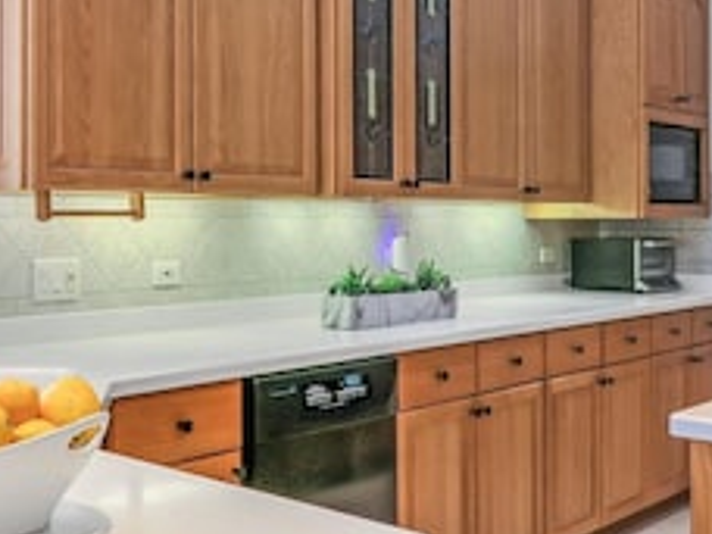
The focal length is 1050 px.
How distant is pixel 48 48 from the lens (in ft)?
7.83

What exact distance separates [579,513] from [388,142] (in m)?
1.49

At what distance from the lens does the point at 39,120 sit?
7.75 feet

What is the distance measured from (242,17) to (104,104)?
569mm

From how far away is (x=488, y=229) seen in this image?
4.63m

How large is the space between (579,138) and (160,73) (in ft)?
7.89

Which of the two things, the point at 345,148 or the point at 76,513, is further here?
the point at 345,148

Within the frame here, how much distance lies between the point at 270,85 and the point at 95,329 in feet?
2.81

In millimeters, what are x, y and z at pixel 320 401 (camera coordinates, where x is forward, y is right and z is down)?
(2763, -103, 344)

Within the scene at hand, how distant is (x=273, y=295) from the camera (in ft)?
11.6

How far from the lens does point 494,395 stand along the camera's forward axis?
3458 millimetres

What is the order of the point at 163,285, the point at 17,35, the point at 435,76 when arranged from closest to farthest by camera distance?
the point at 17,35 → the point at 163,285 → the point at 435,76

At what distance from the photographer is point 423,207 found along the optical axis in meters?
4.26

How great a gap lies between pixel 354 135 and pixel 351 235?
681 mm

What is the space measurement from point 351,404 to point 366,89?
1047 mm

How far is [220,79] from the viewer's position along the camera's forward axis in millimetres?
2847

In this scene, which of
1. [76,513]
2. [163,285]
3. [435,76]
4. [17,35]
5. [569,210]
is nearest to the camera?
[76,513]

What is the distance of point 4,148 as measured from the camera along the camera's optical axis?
2.41 meters

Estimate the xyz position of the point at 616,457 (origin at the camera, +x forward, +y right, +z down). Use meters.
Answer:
(4.12, 0.93, 0.69)

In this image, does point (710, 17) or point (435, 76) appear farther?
point (710, 17)

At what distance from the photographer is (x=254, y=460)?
2597mm

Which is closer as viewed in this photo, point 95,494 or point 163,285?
point 95,494

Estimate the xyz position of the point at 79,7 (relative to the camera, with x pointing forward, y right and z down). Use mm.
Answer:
(2456, -670, -628)
